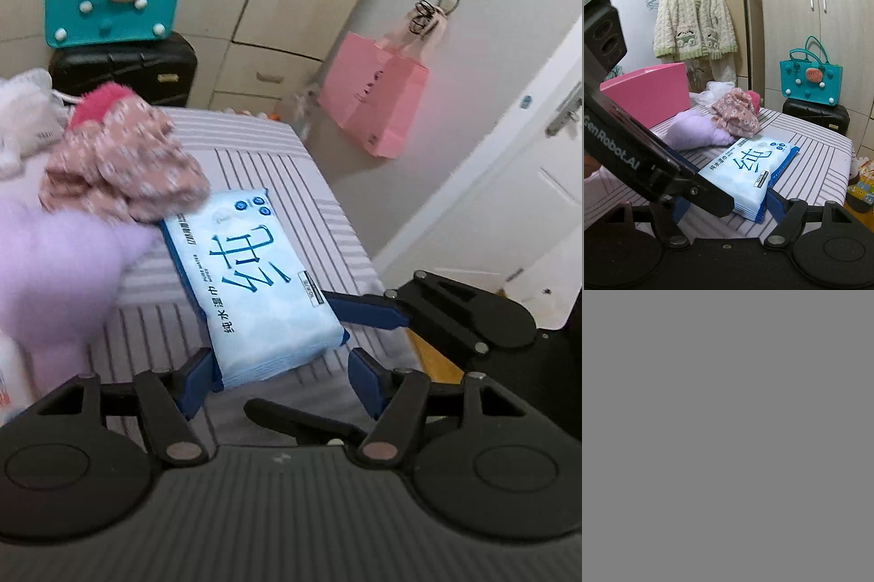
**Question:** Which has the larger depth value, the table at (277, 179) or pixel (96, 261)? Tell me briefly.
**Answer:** the table at (277, 179)

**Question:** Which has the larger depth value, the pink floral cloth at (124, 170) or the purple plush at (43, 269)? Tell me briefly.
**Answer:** the pink floral cloth

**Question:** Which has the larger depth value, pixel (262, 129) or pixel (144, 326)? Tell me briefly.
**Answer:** pixel (262, 129)

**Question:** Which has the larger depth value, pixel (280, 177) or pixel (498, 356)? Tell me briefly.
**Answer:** pixel (280, 177)

